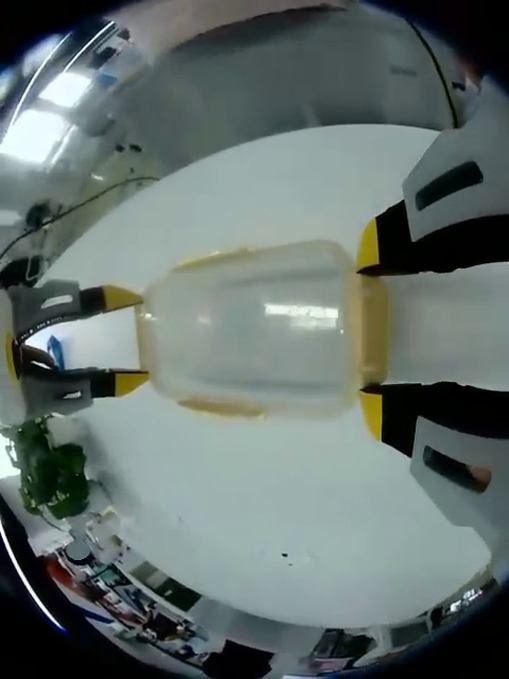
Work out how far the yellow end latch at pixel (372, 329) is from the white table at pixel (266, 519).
28.1 centimeters

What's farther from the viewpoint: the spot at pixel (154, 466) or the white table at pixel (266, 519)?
the spot at pixel (154, 466)

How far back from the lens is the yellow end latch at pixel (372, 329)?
10.7 centimeters

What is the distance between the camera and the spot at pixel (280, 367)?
20.1 centimeters

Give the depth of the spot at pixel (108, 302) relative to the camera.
15.9 centimeters

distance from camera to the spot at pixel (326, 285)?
18.3 centimeters

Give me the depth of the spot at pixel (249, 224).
22.1 centimeters

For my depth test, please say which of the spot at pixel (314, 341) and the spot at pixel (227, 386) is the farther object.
the spot at pixel (227, 386)

